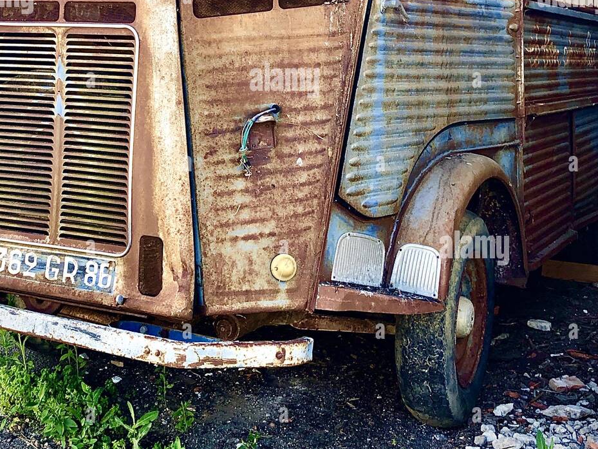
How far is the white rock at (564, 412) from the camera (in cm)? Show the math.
Endpoints: (541, 413), (593, 412)
Physical size ≈ 21.3 cm
Apparent size = √((593 − 541)² + (413 − 412)²) = 52 px
Focal length ≈ 870 px
Distance = focal length × physical size ÷ apparent size = 870 × 21.3 ÷ 52 = 356.4 cm
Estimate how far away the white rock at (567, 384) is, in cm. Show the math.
Endpoints: (549, 387), (582, 381)
Physical size ≈ 15.2 cm
Apparent size = √((582 − 549)² + (387 − 381)²) = 34 px
Distance = focal length × physical size ÷ apparent size = 870 × 15.2 ÷ 34 = 388.9 cm
